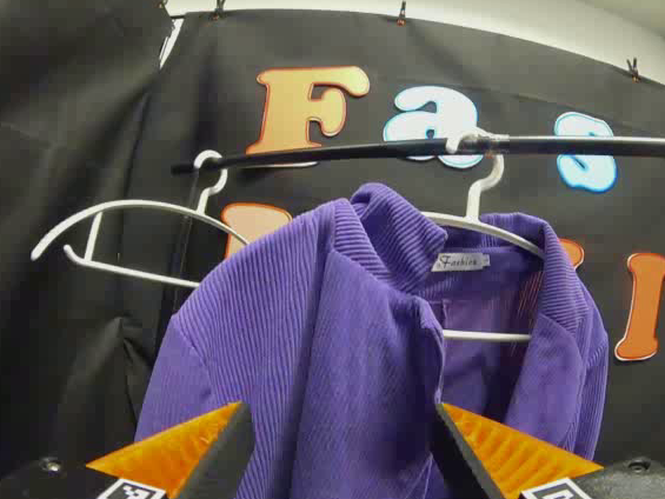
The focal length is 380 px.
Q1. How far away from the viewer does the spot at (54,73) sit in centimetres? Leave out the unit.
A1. 50.8

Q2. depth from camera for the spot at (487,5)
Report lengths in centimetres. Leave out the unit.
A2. 153.9

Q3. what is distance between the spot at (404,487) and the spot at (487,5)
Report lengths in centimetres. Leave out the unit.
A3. 231.9

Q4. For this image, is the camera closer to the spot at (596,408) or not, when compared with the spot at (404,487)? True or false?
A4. False.

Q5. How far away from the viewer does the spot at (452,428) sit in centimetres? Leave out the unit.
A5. 12.4

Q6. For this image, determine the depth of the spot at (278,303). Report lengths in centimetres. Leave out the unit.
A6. 23.1

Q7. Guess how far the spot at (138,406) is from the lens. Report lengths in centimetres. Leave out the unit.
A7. 80.2

